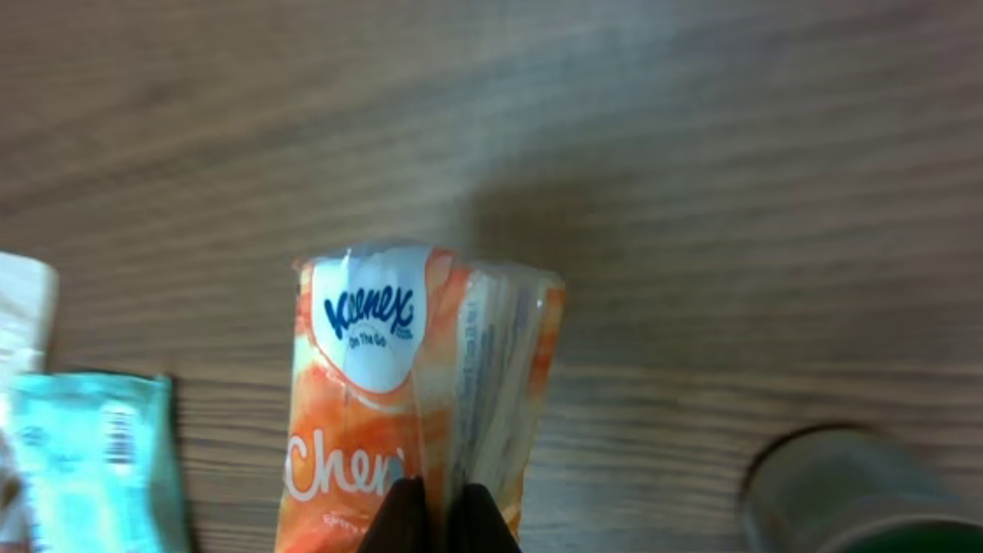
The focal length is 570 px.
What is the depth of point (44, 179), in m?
0.249
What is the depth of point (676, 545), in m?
0.234
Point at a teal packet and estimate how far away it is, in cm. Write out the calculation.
Position in the image: (95, 460)
Endpoints: (29, 509), (180, 487)
Apparent span = √((180 - 29)² + (509 - 487)²) = 153 px
Real span ≈ 7.1 cm
Depth = focal length × real span / apparent span = 570 × 7.1 / 153 = 26.5 cm
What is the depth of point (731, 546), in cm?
23.0
